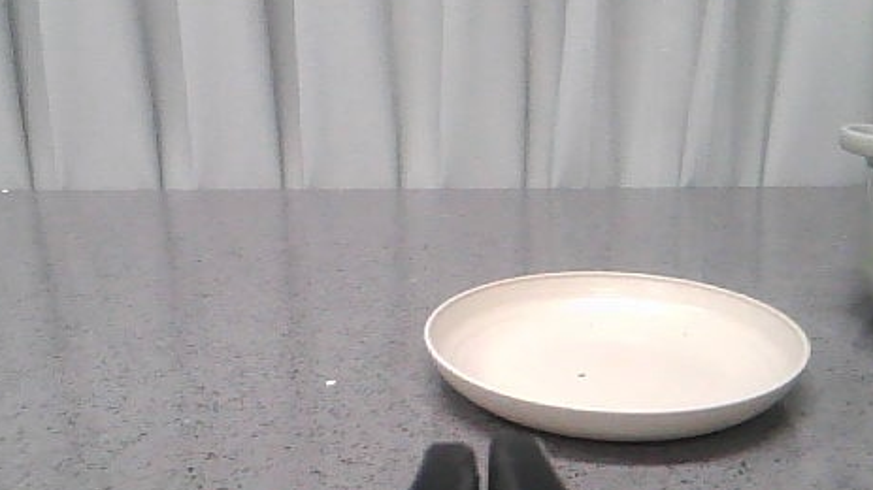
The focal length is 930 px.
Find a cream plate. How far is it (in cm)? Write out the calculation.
Pixel: (594, 355)
Opposite edges: (432, 356), (807, 356)
Size in pixels = 807 - 432 = 375 px
Actual size ≈ 18.4 cm
Distance from the camera = focal length · actual size / size in pixels = 930 · 18.4 / 375 = 45.6 cm
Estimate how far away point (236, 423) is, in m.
0.448
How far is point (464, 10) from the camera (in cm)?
89.4
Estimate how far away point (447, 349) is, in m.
0.486
